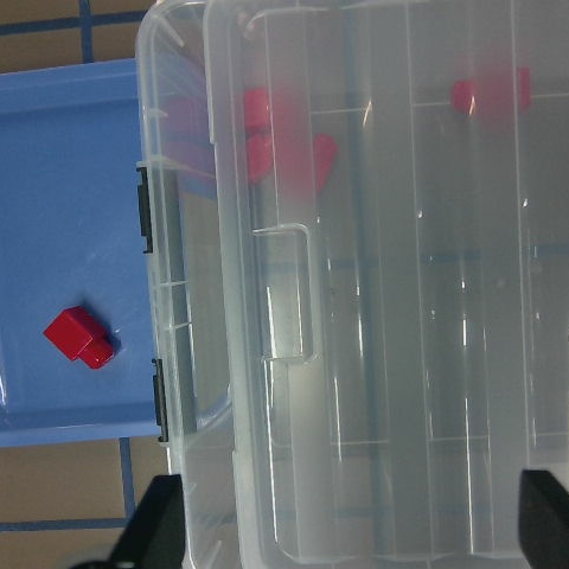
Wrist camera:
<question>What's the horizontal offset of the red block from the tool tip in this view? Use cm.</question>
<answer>21.4 centimeters left.</answer>
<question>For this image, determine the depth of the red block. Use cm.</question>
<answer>48.5 centimeters.</answer>
